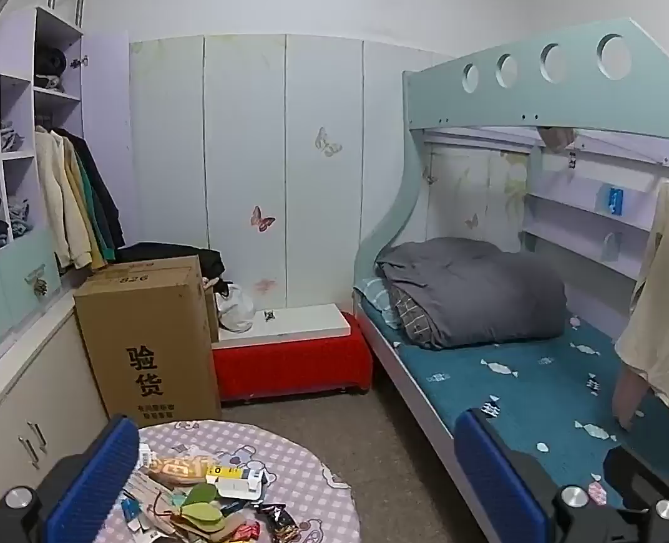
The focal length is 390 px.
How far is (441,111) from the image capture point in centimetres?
155.1

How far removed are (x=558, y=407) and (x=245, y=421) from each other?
54.98 inches

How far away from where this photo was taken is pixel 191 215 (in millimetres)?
1815

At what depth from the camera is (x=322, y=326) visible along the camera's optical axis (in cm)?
186.4

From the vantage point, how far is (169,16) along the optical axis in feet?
4.873

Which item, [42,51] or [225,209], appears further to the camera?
[225,209]

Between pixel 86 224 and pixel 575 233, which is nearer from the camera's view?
pixel 86 224

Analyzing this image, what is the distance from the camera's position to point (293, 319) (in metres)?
1.933

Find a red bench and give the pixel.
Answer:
[291,367]

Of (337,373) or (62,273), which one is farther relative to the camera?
(337,373)

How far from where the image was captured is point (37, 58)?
3.480ft

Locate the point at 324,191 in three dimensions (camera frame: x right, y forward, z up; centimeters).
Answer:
(-4.8, 194.5, 41.3)

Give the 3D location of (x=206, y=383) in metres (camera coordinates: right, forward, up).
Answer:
(-0.483, 1.355, -0.421)

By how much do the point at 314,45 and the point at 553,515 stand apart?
203.7 cm

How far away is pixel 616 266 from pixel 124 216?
242.0 centimetres

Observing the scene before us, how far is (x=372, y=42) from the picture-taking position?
1.757 meters

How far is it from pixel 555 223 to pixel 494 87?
1.203 meters

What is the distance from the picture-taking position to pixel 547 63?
915 mm
